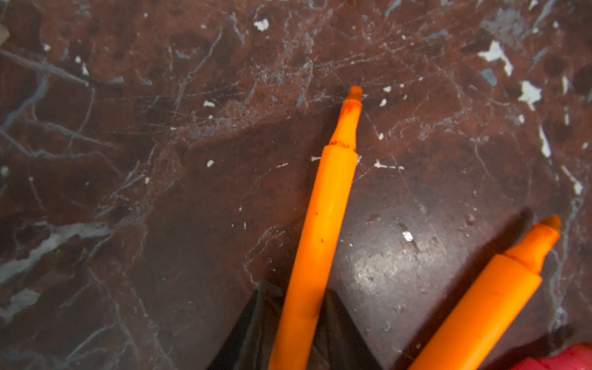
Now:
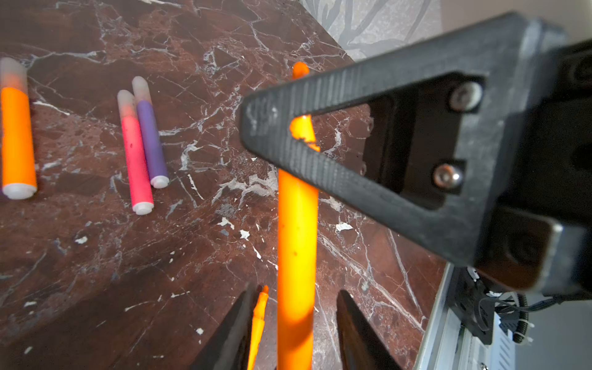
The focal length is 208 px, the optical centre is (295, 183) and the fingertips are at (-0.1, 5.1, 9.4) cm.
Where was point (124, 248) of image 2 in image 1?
[317, 58]
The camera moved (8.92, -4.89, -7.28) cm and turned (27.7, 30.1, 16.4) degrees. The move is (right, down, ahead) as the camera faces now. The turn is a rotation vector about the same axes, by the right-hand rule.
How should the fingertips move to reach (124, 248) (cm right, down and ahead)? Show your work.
In image 1: (317, 58)
Lens distortion: small, but non-square pixels can throw off triangulation
Estimated depth ≈ 17.1 cm
Right of the camera ≈ -14.1 cm
Down from the camera ≈ 5.0 cm
Offset = (right, down, depth) − fingertips = (-14.1, 5.0, 17.1) − (-0.1, 5.1, 9.4) = (-14.0, -0.1, 7.7) cm
If I closed now, would that point be between the fingertips? no
